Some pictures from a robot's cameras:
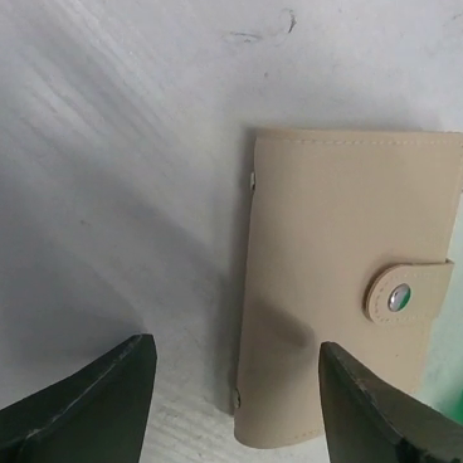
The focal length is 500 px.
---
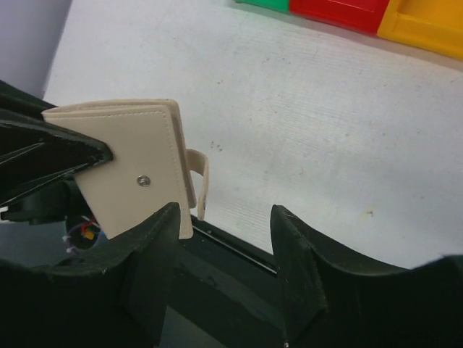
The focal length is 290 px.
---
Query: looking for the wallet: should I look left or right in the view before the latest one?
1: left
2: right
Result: 2
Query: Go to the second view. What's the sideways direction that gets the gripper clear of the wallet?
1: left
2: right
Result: 2
